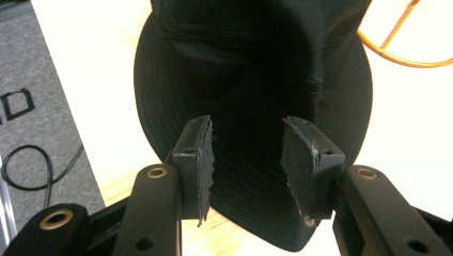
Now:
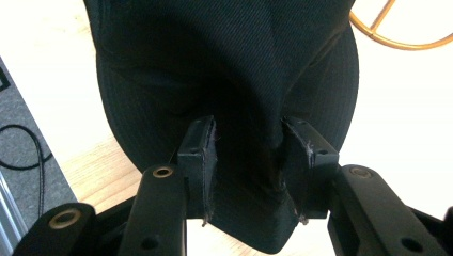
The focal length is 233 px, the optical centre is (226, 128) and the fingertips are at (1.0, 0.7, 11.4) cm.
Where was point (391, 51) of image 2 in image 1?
[401, 69]
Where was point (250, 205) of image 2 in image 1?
[270, 205]
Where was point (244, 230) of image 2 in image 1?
[265, 229]
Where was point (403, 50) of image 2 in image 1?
[412, 67]
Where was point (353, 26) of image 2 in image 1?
[364, 45]
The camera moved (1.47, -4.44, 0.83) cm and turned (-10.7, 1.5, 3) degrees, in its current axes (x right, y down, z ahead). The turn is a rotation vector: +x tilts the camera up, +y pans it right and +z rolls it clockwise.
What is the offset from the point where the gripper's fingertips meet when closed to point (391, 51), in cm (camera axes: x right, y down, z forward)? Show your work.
Match in image 1: (401, 69)
Lens distortion: small
Corrected for the turn = (401, 69) rotated by (10.7, -1.5, -3) degrees = (399, 12)
Disparity in y = 12 - 51 = -39 px
Pixels from centre = 12 - 128 = -116 px
Depth = (focal length × move down - pixels from centre × move ahead) / disparity = (233 × (-4.44) - (-116) × 0.83) / (-39) = (-1034.52 - (-96.28)) / (-39) = -938.24 / (-39) = 24.1 cm
Right of the camera ≈ 17.2 cm
Down from the camera ≈ -8.1 cm
Offset = (right, down, depth) - fingertips = (17.2, -8.1, 24.1) - (1.0, 0.7, 11.4) = (16.2, -8.8, 12.7) cm
Between the fingers? no
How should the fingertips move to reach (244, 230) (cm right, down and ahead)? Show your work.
Match in image 1: (265, 229)
Lens distortion: small
Corrected for the turn = (265, 229) rotated by (10.7, -1.5, -3) degrees = (260, 179)
Disparity in y = 179 - 230 = -51 px
Pixels from centre = 179 - 128 = 51 px
Depth = (focal length × move down - pixels from centre × move ahead) / disparity = (233 × (-4.44) - 51 × 0.83) / (-51) = (-1034.52 - 42.33) / (-51) = -1076.85 / (-51) = 21.1 cm
Right of the camera = (x - centre x) × depth / focal length = (244 - 226) × 21.1 / 233 = 1.6 cm
Down from the camera = (y - centre y) × depth / focal length = (230 - 128) × 21.1 / 233 = 9.2 cm
Offset = (right, down, depth) - fingertips = (1.6, 9.2, 21.1) - (1.0, 0.7, 11.4) = (0.6, 8.5, 9.7) cm
Between the fingers? no
